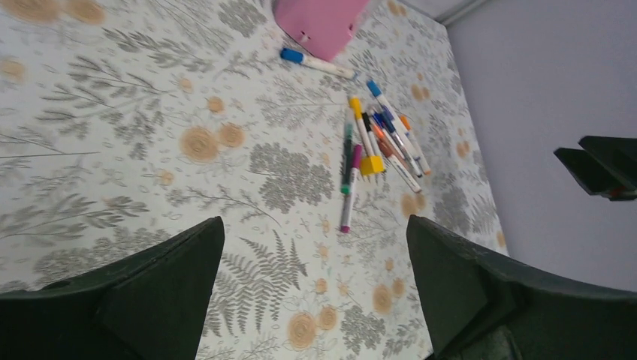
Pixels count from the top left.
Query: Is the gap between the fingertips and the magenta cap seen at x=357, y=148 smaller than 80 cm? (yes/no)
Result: yes
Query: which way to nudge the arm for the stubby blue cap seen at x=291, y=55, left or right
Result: left
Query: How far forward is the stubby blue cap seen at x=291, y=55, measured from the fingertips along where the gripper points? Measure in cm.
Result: 34.4 cm
